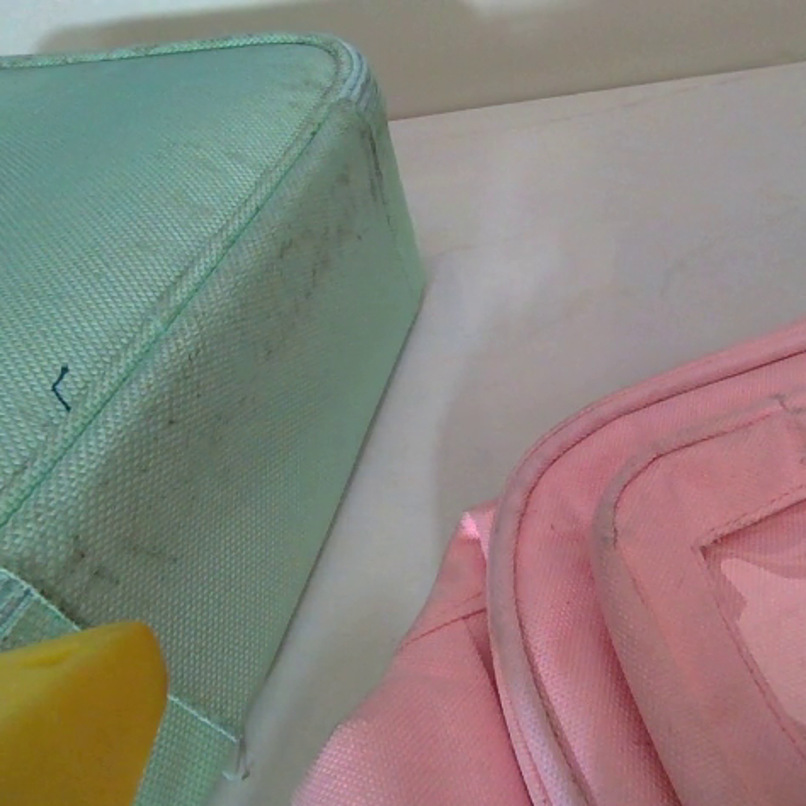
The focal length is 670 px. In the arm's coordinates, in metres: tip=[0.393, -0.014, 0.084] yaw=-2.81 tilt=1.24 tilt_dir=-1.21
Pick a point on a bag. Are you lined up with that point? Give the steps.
Bag: at (616, 650)
Where the gripper would land if it went straight down: (509, 709)
Error right in the image ≈ 0.018 m
Error up in the image ≈ 0.010 m
Image right, in the arm's axes = (cos(yaw), sin(yaw)) = (cos(-2.81), sin(-2.81)) = (-0.946, -0.326)
Image up, in the arm's axes = (-sin(yaw), cos(yaw)) = (0.326, -0.946)
Move = error right · image right + error up · image up = 0.018 · (-0.946, -0.326) + 0.010 · (0.326, -0.946) = (-0.014, -0.015) m
New position = tip + move = (0.393, -0.014) + (-0.014, -0.015) = (0.379, -0.029) m
Length of the move = √((-0.014)² + (-0.015)²) = 0.021 m
Lined up (within 0.02 m)? 0.021 ≥ 0.02, so no
